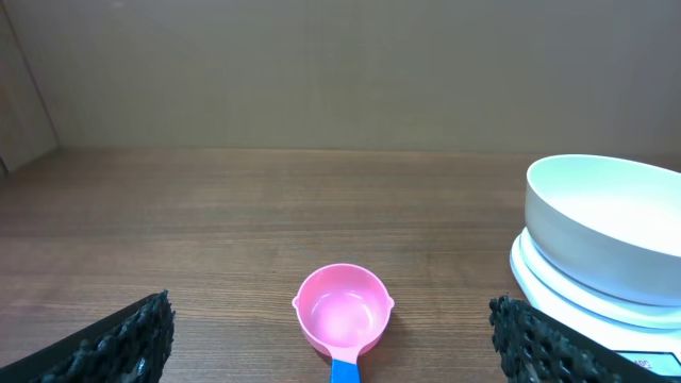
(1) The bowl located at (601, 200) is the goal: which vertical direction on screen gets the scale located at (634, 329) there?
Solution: up
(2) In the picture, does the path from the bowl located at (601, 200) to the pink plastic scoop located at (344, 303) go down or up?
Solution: down
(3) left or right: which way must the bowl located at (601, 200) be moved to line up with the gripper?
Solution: left
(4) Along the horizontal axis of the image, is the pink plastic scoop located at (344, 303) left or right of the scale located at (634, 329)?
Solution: left
